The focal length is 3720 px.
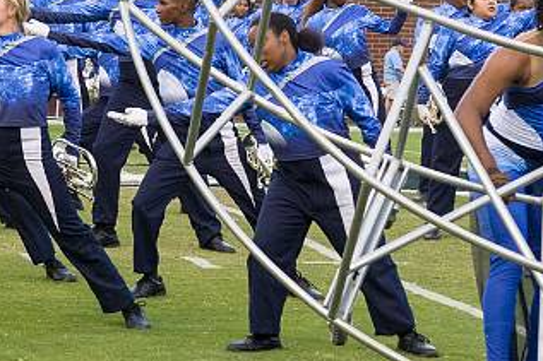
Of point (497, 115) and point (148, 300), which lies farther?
point (148, 300)

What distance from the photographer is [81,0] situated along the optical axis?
20685mm

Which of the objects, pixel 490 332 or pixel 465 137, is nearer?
pixel 465 137

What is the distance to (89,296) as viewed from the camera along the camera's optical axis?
1694cm

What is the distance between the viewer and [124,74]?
1940 centimetres

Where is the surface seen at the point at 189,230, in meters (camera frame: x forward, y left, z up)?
(22.40, 0.49, -0.30)

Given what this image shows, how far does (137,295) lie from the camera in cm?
1691

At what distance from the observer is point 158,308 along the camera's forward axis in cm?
1625

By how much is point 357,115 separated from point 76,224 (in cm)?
132

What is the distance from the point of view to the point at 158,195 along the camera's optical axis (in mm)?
16855

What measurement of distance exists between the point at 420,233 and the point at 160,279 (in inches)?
268

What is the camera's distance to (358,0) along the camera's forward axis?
2779 cm

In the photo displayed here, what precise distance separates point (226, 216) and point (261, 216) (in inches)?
126

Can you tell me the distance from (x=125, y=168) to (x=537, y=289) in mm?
17802

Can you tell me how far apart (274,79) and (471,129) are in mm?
2969

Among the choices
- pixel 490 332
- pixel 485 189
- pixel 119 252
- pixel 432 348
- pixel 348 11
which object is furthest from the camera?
pixel 348 11

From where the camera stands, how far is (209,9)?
10157 millimetres

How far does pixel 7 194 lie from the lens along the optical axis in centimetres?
1554

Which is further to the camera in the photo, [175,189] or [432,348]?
[175,189]

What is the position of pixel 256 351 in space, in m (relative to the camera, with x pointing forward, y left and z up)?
(14.19, 0.06, -0.65)

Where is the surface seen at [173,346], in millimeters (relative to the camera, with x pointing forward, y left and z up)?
(14288, 375, -637)

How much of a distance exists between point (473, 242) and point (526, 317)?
3006 millimetres

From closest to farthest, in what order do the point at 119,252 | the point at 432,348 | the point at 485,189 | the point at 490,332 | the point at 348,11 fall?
the point at 485,189 < the point at 490,332 < the point at 432,348 < the point at 119,252 < the point at 348,11
